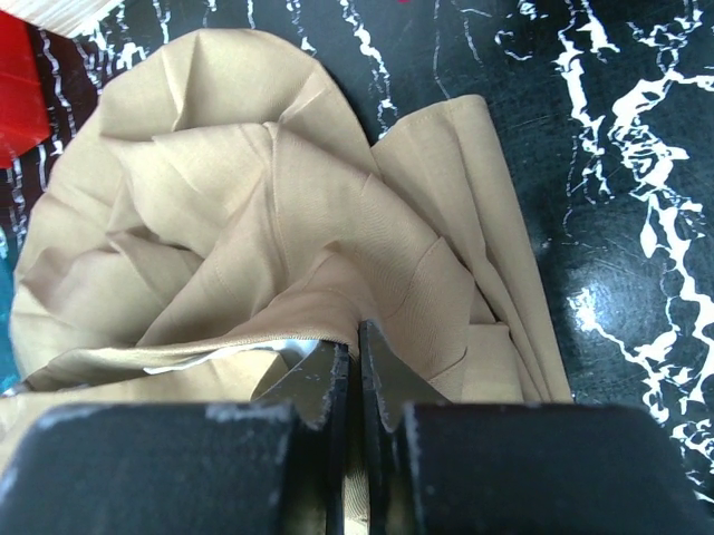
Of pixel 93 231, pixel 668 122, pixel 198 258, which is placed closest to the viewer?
pixel 668 122

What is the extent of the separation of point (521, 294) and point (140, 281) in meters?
0.242

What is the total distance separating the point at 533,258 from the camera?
0.754 feet

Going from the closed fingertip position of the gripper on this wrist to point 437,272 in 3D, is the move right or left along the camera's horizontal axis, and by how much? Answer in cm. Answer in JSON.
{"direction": "right", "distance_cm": 4.0}

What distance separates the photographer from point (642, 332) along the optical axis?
0.217 meters

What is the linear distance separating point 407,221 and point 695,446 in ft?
0.641

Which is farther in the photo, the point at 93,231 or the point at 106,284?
the point at 93,231

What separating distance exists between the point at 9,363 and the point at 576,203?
1.647 ft

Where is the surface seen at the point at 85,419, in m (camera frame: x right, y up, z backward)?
(-0.022, -0.011, -0.034)

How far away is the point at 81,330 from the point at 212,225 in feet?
0.454

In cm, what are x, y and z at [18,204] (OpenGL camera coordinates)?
(-33.9, 6.7, -42.7)

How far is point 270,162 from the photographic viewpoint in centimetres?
24.7

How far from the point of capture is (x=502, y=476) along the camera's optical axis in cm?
3.1

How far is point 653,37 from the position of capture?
206 mm

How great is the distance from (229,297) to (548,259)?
0.593 ft

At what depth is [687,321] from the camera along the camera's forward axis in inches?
8.23

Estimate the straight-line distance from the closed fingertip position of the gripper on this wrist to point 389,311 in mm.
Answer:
67

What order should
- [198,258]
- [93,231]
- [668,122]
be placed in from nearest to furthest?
[668,122], [198,258], [93,231]

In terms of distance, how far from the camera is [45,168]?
0.405m

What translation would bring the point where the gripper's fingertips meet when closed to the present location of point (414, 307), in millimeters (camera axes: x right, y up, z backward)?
(28, 2, -65)

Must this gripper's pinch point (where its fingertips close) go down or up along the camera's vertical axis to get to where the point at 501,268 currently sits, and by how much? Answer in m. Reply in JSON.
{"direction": "up", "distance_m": 0.022}

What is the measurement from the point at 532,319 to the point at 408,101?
0.143m

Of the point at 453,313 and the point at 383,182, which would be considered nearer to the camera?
the point at 453,313

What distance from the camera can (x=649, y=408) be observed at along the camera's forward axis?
0.718 feet

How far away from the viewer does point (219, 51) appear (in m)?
0.289

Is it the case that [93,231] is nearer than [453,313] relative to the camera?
No

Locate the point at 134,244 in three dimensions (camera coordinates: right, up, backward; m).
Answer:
(-0.157, 0.019, -0.301)
